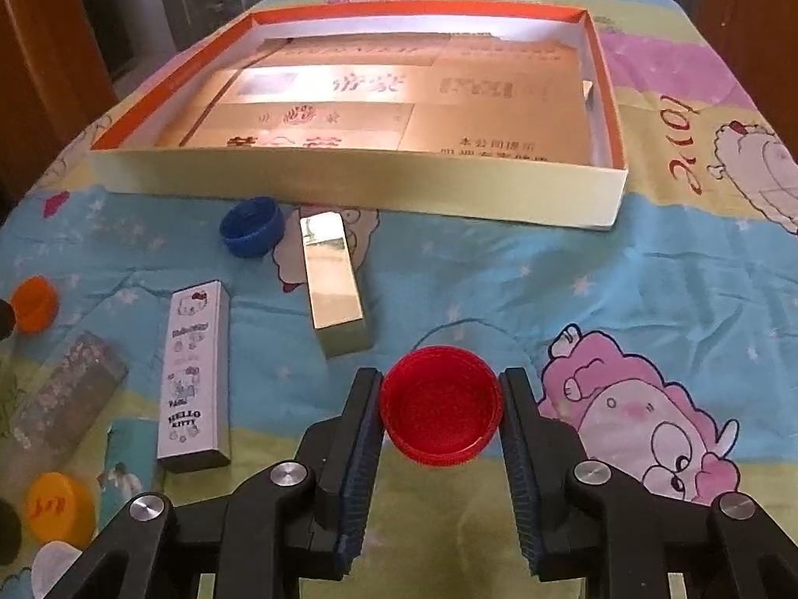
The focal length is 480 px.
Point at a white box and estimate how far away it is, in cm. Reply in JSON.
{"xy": [192, 439], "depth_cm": 13.3}
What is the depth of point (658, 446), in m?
0.137
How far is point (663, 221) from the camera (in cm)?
20.8
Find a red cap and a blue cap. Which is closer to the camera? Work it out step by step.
Red cap: at (443, 400), depth ~ 11.1 cm
Blue cap: at (253, 226), depth ~ 21.0 cm
Depths: 11.1 < 21.0
Closer: red cap
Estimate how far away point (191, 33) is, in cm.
185.8
